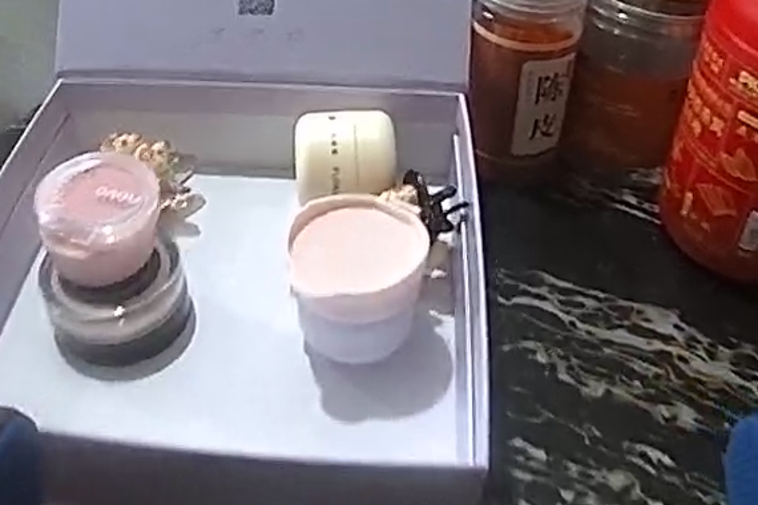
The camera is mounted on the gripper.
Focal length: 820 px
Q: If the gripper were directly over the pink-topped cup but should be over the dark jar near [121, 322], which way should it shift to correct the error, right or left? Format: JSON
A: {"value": "left"}
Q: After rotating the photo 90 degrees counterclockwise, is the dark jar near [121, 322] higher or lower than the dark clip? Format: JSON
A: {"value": "lower"}
